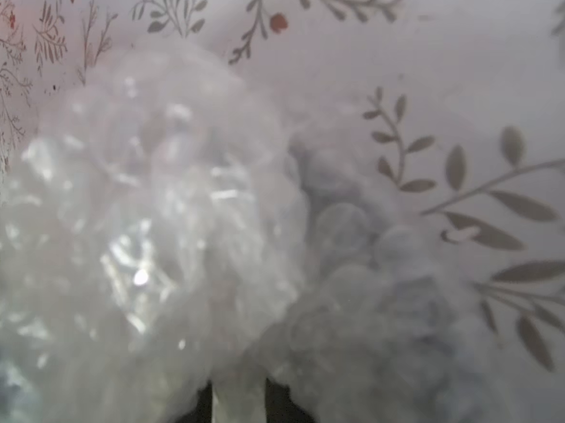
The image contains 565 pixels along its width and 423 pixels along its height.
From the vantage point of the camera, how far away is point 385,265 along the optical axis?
0.084 meters

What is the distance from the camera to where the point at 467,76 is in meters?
0.070

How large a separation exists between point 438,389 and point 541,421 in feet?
0.056

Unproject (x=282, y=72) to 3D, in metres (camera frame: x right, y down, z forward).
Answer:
(-0.001, -0.038, 0.094)

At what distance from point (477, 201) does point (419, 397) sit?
0.149 ft

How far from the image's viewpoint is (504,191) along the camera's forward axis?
70 mm

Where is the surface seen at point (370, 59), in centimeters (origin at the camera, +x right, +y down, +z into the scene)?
(2.1, -3.5, 8.0)

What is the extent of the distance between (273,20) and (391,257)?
0.231 ft

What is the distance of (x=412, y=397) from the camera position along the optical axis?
0.085 metres

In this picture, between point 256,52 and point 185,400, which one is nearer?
point 185,400

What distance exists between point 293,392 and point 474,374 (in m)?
0.048

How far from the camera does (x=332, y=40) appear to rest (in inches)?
3.33

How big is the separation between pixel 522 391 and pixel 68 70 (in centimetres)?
23.8

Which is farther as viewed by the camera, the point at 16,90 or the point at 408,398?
the point at 16,90

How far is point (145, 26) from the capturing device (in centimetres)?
13.0

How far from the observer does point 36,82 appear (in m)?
0.214

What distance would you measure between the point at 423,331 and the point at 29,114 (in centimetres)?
29.6

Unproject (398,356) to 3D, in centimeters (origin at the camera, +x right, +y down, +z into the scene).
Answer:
(2.8, 3.3, 8.6)

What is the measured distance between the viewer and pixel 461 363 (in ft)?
0.256

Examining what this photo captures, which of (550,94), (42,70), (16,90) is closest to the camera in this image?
(550,94)

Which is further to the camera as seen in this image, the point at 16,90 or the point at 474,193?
the point at 16,90

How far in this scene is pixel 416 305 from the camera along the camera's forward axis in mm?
81

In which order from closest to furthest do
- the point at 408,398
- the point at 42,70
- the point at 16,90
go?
the point at 408,398, the point at 42,70, the point at 16,90
